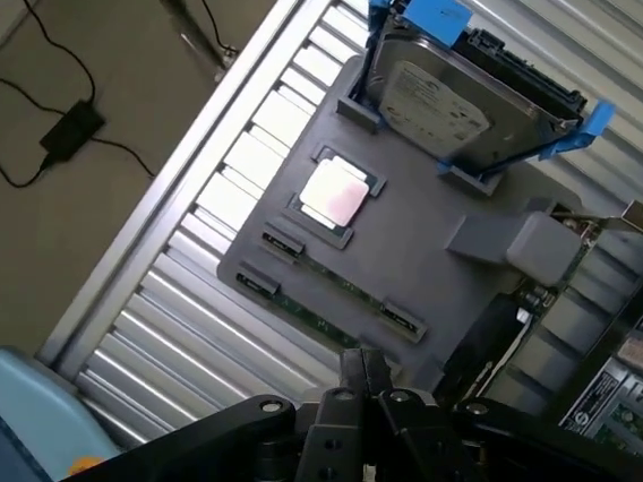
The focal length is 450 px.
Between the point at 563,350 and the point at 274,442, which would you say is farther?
the point at 563,350

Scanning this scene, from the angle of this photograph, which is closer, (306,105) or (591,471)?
(591,471)

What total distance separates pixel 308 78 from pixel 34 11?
4.066 feet

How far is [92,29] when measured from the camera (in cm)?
119.0

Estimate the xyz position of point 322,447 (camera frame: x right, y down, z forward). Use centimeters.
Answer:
(0.0, 3.9, 8.4)

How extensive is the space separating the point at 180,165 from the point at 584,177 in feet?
1.062

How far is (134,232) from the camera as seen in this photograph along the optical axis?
1.183 ft

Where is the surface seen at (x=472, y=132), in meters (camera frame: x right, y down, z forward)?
(0.087, -0.062, 0.255)

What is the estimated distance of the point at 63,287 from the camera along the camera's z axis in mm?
1232

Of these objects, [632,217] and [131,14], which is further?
[131,14]

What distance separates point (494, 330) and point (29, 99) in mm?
1367

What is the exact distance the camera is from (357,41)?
0.349 meters

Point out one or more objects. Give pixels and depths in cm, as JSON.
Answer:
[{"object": "ram", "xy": [324, 302], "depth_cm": 35.1}, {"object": "tray", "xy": [416, 230], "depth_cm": 34.5}]

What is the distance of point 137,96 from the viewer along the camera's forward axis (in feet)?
3.910

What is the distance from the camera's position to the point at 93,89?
1198 mm

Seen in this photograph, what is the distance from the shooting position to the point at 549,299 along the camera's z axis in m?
0.270

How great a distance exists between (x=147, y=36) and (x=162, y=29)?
44 millimetres

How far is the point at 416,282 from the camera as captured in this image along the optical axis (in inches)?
13.66
